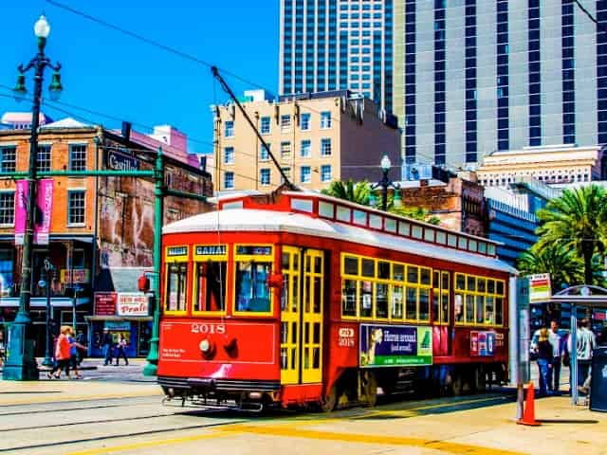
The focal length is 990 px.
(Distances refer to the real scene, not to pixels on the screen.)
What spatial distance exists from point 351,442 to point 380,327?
207 inches

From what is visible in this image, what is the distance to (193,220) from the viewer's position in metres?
16.1

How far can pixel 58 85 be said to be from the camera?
27.0 metres

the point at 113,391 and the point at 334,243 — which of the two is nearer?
the point at 334,243

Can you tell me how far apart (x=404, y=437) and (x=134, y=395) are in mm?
8368

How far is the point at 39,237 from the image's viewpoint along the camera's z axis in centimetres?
3316

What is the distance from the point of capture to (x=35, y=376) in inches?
1009

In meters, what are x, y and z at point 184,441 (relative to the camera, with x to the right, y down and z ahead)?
(-1.48, 2.66, 12.30)

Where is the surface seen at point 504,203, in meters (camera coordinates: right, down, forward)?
(15.83, -1.91, 78.12)

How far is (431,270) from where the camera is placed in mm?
19750

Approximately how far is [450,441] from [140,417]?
4799 mm

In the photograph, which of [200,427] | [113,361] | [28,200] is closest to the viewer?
[200,427]

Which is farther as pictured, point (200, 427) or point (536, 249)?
point (536, 249)

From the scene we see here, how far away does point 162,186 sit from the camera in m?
28.0

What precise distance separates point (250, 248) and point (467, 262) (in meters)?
7.56

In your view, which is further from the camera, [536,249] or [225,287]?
[536,249]

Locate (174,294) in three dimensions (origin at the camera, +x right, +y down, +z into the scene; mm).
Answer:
(-2078, 1073, 15883)

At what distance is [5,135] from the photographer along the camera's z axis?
54.4 metres

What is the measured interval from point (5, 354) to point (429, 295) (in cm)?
2278

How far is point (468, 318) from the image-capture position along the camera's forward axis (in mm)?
21625

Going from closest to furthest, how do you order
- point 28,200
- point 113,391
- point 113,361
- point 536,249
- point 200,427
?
point 200,427, point 113,391, point 28,200, point 113,361, point 536,249

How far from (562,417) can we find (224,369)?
6177 mm

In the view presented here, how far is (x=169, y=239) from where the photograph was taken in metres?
16.1
